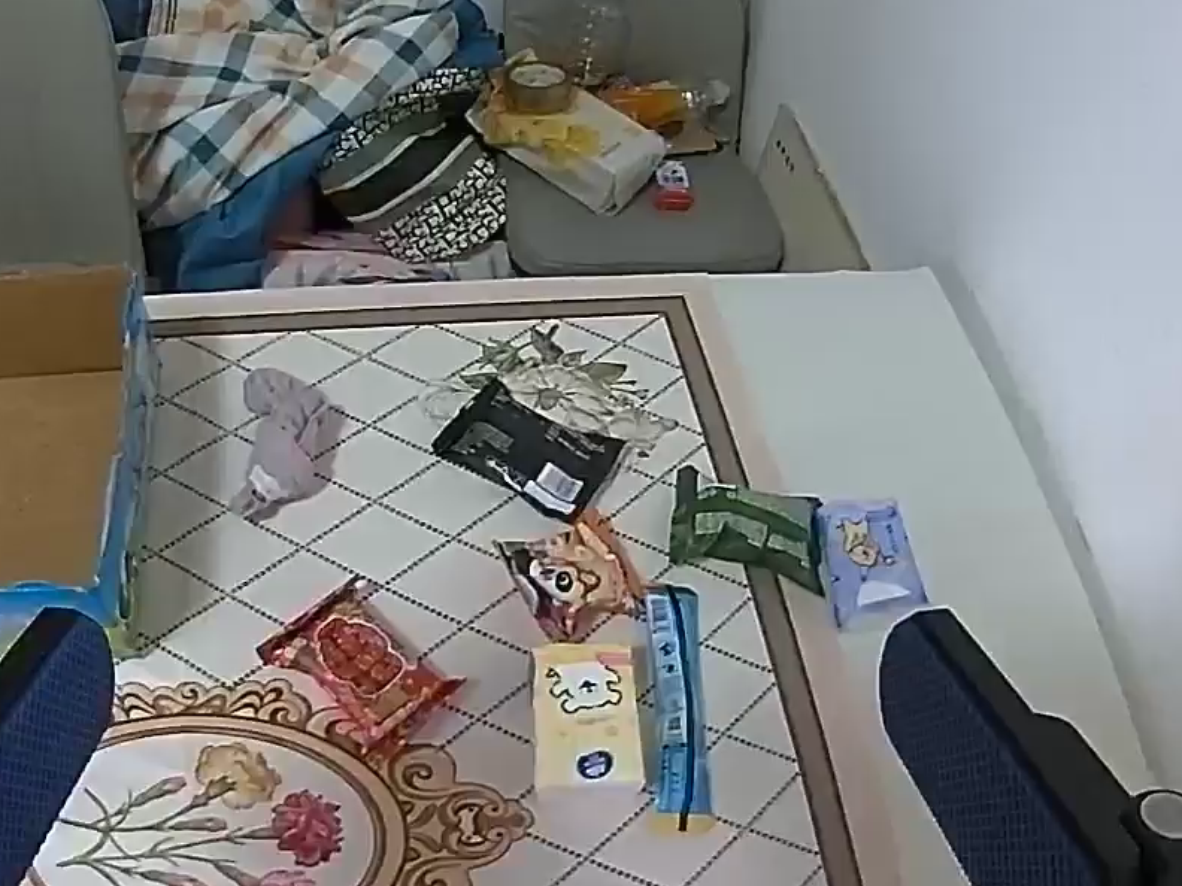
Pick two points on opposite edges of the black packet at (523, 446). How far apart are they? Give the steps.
Physical span ≈ 11.7 cm
Opposite edges: (456, 413), (602, 486)
Apparent span = √((602 - 456)² + (486 - 413)²) = 163 px
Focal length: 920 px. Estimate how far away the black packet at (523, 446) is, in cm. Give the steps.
Depth = focal length · physical span / apparent span = 920 · 11.7 / 163 = 66.0 cm
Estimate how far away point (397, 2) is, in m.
1.23
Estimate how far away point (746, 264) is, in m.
1.25
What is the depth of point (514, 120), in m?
1.28
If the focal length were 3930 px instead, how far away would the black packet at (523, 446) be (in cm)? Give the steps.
Depth = focal length · physical span / apparent span = 3930 · 11.7 / 163 = 282.1 cm
